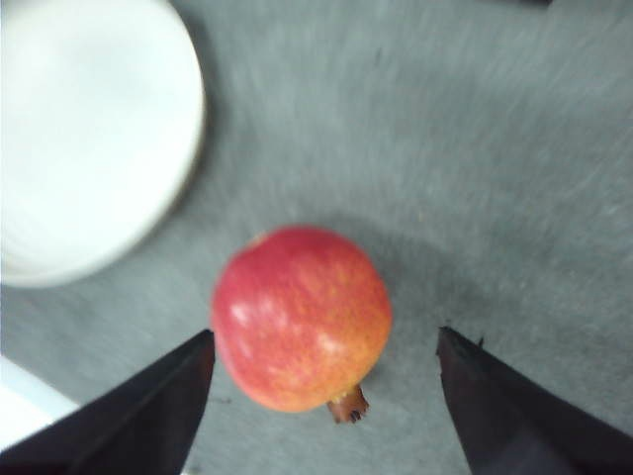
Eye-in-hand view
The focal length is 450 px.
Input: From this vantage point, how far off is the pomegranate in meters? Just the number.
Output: 0.16
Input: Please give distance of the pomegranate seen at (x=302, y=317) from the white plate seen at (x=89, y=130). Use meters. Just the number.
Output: 0.22
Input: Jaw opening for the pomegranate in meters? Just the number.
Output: 0.07
